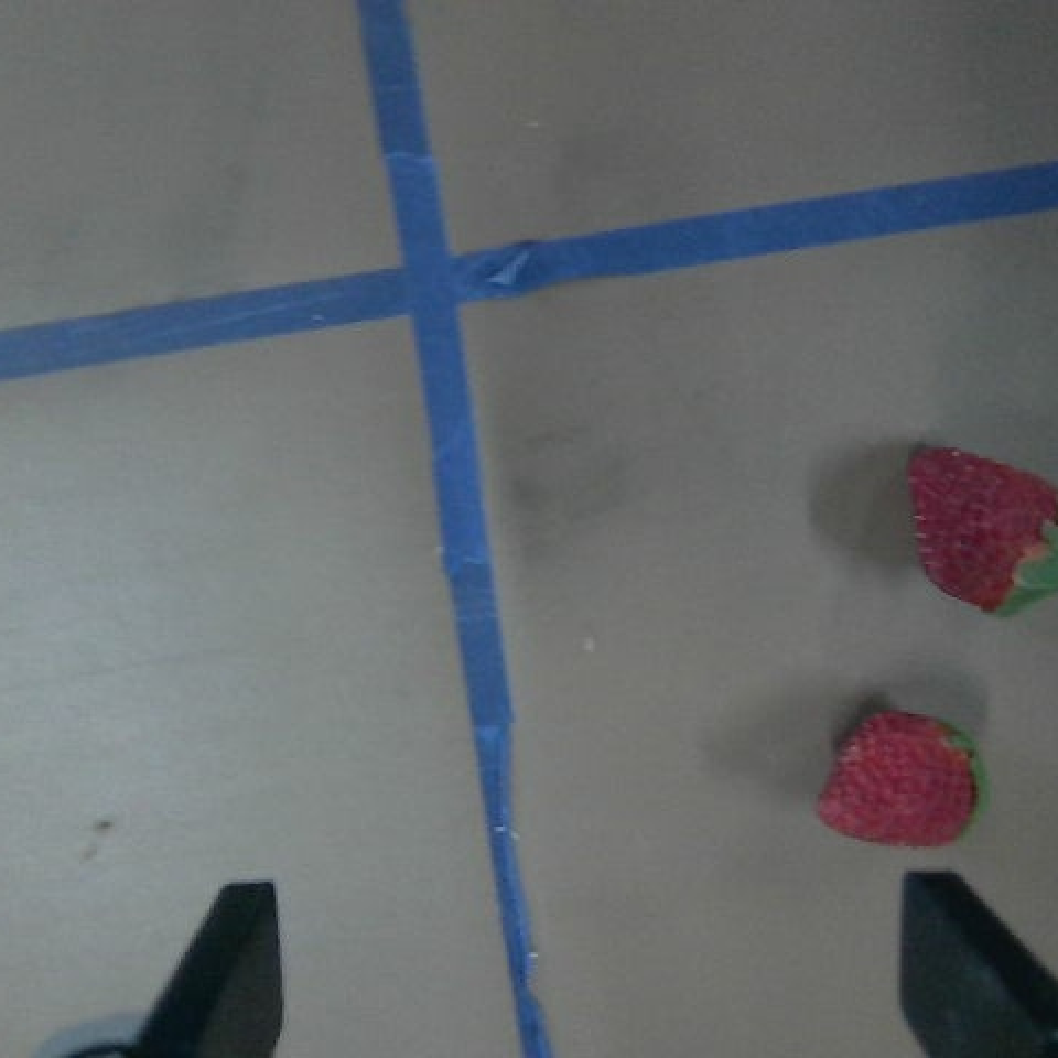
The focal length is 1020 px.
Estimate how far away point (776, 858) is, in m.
0.254
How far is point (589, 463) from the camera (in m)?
0.228
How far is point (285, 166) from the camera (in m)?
0.209
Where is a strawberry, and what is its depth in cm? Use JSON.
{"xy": [999, 534], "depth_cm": 20.9}
